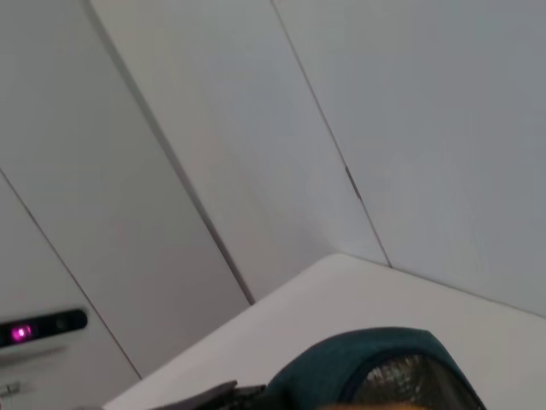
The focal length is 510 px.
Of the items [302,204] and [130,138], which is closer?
[302,204]

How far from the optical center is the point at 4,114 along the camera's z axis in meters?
1.11

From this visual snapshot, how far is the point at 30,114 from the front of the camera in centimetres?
112.7

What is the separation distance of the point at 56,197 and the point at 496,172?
1.01 m

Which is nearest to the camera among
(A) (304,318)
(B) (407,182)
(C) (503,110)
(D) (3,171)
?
(C) (503,110)

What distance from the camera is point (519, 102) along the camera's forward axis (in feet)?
1.13

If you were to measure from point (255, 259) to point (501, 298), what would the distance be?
2.066 ft

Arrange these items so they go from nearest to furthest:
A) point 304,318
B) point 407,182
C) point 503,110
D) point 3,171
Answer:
point 503,110
point 407,182
point 304,318
point 3,171

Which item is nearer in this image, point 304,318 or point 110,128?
point 304,318

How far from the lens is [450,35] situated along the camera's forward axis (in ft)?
1.17

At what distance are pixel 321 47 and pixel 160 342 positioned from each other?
3.230 feet

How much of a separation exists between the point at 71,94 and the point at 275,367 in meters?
0.82

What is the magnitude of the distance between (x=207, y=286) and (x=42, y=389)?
435mm

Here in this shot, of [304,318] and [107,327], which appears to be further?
[107,327]

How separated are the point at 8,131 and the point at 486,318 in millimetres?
1023

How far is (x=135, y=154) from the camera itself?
1199mm

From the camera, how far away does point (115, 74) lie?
1.16m

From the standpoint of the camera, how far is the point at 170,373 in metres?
0.70

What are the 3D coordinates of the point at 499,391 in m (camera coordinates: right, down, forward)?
(0.189, 0.158, 0.446)

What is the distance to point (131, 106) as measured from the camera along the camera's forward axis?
1182 mm

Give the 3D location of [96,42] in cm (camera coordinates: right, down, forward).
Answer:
(-39.8, -35.9, 114.0)

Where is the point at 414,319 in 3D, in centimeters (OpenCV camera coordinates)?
(15.3, 12.7, 58.8)

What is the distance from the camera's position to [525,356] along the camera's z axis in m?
0.47
